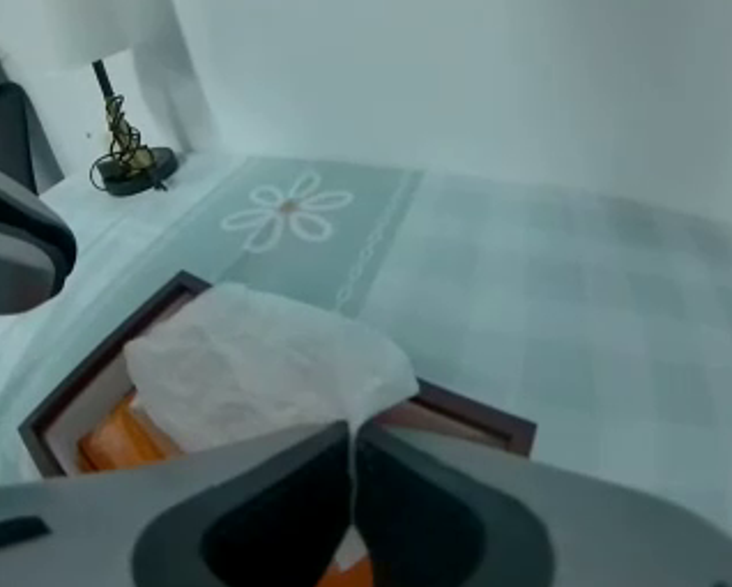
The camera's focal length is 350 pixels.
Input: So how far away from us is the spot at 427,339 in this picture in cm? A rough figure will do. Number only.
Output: 27
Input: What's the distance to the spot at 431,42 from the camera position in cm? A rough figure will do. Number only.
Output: 32
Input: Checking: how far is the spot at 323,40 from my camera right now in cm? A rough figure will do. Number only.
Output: 36
